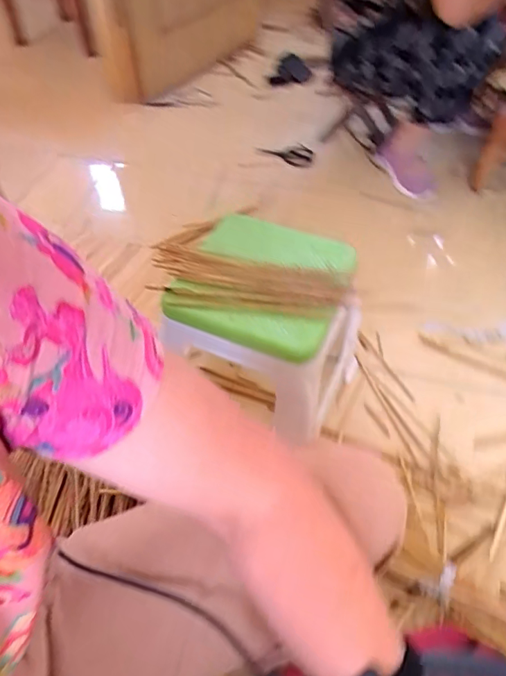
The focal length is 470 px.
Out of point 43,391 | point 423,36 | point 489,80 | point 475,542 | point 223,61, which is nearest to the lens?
point 43,391

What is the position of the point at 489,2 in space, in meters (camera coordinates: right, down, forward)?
(0.525, -0.744, 1.043)

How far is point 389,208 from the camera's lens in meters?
1.444

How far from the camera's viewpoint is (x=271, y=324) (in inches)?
25.75

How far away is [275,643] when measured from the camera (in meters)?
0.320

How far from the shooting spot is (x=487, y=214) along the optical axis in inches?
53.69

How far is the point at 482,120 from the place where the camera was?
5.450 ft

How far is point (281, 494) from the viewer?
0.302m

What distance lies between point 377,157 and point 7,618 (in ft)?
5.190

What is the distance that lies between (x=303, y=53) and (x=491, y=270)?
5.083 ft

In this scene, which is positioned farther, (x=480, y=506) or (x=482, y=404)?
(x=482, y=404)

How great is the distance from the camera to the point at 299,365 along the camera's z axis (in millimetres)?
642

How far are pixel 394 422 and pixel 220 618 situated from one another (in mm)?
661

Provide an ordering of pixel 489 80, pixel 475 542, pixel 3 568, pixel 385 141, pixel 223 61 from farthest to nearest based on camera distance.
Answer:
1. pixel 223 61
2. pixel 385 141
3. pixel 489 80
4. pixel 475 542
5. pixel 3 568

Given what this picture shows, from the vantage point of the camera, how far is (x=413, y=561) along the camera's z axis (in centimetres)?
70.5

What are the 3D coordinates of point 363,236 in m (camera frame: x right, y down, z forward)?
(0.361, -0.332, 1.535)

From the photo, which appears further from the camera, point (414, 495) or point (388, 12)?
point (388, 12)

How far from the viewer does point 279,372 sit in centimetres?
66.1

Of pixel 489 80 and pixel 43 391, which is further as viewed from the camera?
pixel 489 80

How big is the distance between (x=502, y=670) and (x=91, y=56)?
8.199 feet

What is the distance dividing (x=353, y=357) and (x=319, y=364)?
0.387 m

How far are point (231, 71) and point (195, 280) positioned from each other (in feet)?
5.462

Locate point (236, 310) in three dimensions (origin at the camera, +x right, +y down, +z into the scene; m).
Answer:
(-0.023, -0.039, 0.670)
